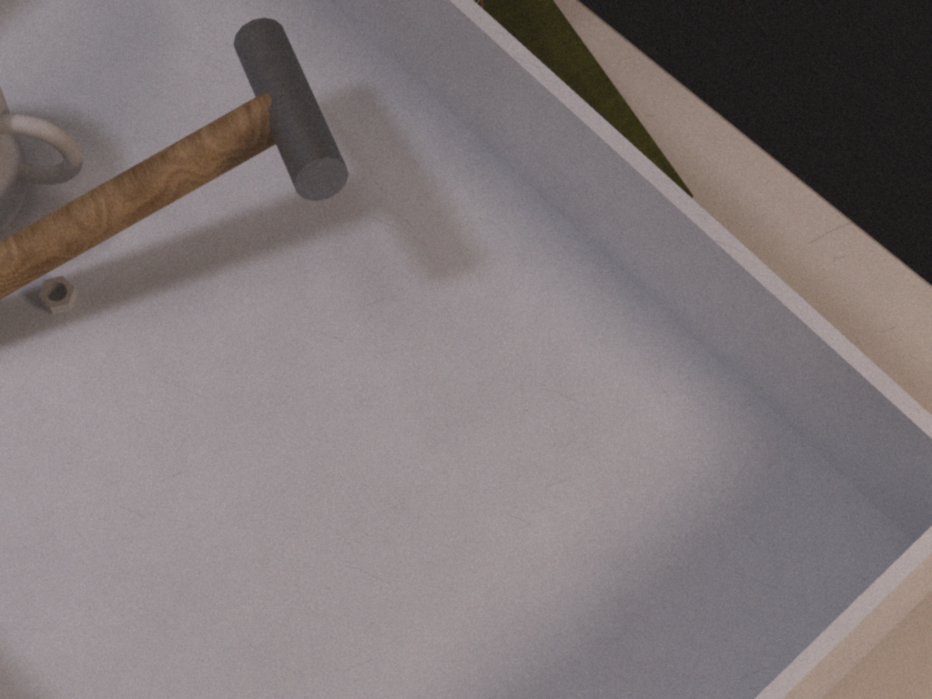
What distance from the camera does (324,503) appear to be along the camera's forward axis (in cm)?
126.7

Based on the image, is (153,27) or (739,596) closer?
(739,596)

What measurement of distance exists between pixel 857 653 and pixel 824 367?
136 millimetres

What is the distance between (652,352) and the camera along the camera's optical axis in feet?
4.254

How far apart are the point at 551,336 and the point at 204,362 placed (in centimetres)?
17.5

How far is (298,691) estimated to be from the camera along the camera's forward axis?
1230mm

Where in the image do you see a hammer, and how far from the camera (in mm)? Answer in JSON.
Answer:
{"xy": [195, 162], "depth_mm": 1255}

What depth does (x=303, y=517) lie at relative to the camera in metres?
1.264

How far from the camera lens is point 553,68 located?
136.0 centimetres

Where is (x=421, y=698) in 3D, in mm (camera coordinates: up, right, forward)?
(-166, -21, 1229)

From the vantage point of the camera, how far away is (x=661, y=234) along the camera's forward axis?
123.7cm

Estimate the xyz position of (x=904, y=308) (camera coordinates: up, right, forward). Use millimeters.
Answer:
(21, 222, 1308)

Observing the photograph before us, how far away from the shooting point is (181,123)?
1348 mm

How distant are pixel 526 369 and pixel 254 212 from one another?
0.165m

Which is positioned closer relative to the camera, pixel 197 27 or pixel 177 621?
pixel 177 621

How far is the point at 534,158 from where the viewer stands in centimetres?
130.0

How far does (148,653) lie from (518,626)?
0.584ft
